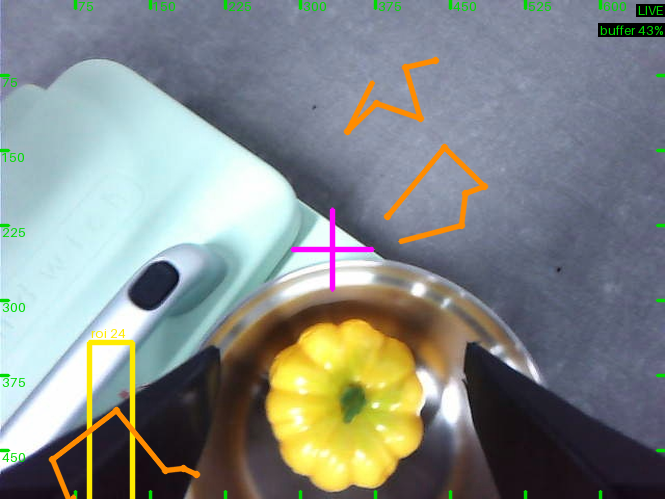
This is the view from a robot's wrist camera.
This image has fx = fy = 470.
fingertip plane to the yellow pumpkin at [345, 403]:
0.07 metres.
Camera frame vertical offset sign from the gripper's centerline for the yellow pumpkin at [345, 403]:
Down.
